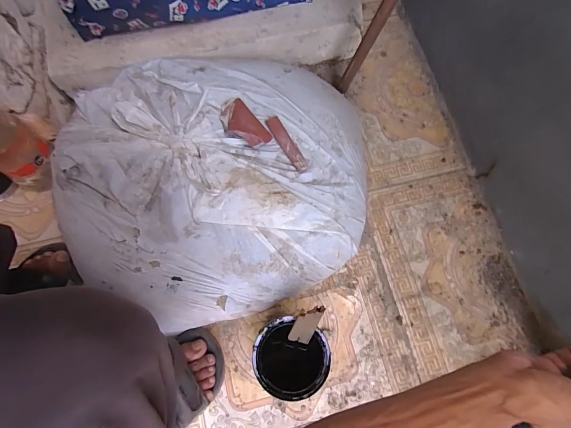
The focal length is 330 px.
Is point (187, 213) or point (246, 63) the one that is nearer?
point (187, 213)

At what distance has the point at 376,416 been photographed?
0.296 metres

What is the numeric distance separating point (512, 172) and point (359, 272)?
30.7 cm

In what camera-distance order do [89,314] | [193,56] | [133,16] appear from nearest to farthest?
[89,314] < [133,16] < [193,56]

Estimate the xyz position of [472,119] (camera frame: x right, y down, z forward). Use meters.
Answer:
(0.356, -0.179, 0.633)

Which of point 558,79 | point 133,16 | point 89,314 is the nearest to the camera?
point 89,314

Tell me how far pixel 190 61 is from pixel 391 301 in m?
0.559

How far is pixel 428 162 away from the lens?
66.1 centimetres

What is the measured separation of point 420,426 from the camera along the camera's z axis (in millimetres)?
287

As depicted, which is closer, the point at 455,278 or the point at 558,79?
the point at 558,79

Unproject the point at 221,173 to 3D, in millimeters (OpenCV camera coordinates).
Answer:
(-99, -61, 504)

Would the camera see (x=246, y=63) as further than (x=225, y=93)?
Yes

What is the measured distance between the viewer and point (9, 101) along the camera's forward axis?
52.2cm

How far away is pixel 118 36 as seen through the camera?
60.5 centimetres

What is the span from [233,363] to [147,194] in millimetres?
309

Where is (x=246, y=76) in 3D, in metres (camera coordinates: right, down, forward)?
(-0.069, -0.242, 0.577)

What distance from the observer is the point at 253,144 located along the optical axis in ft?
1.741

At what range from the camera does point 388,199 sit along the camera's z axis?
63.5cm

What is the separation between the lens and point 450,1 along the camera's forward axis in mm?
623

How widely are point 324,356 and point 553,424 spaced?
239 mm

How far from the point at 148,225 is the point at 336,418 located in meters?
0.369

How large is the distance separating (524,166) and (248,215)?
0.448 meters

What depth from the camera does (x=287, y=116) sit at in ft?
1.789
